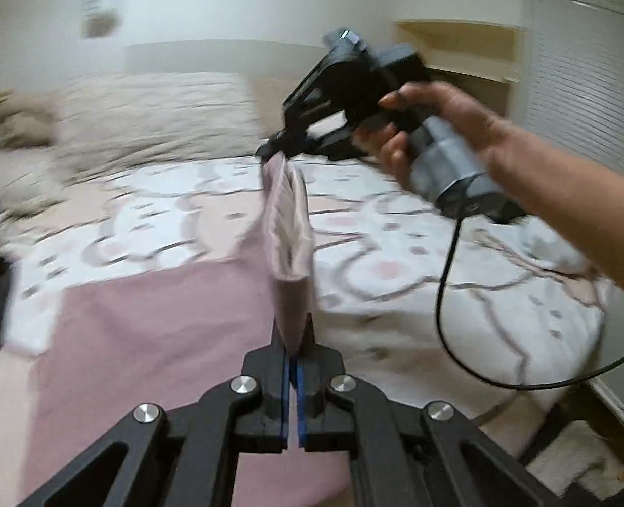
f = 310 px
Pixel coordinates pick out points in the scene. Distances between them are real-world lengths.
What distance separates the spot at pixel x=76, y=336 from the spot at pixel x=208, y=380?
around 18 centimeters
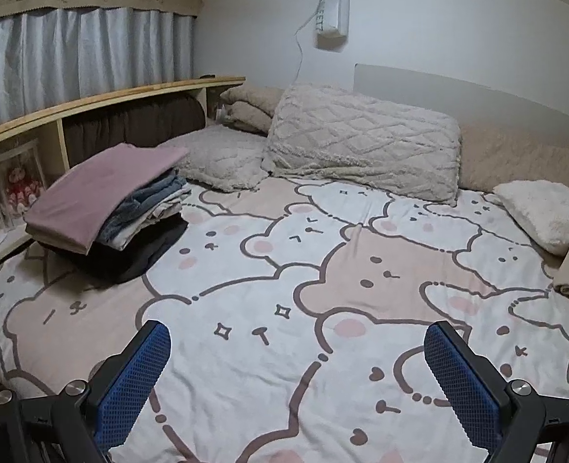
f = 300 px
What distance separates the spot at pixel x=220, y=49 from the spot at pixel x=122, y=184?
around 123 centimeters
